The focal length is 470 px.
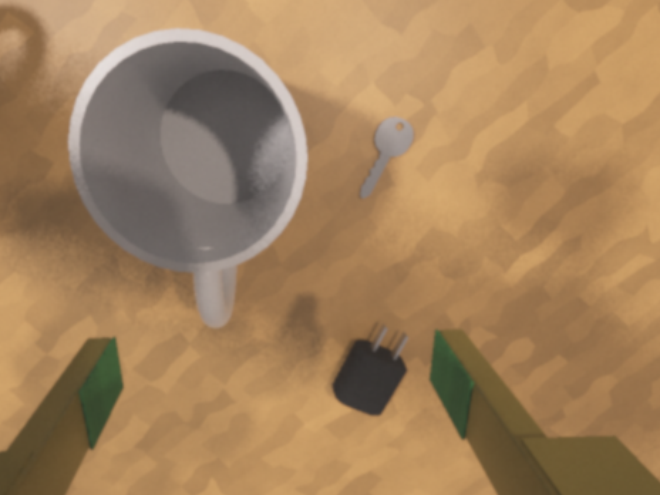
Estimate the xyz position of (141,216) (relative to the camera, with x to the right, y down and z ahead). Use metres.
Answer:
(-0.067, -0.011, 0.163)

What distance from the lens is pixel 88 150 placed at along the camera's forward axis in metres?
0.139

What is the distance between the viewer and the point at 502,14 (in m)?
0.234

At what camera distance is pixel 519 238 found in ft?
0.871

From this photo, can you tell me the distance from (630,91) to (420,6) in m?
0.111

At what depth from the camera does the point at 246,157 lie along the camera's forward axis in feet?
0.768

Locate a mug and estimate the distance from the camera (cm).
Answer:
[188,157], 23.1 cm

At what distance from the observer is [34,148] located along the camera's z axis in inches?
8.87

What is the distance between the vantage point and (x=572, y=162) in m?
0.257

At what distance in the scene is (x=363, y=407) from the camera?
259 millimetres

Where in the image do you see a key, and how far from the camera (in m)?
(387, 148), 0.242 m

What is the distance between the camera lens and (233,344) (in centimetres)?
26.6

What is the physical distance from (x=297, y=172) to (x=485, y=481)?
265 millimetres

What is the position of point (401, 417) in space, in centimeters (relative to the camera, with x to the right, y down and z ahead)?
(4.3, 10.4, 29.0)

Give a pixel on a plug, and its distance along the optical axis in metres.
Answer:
[370, 374], 0.253 metres
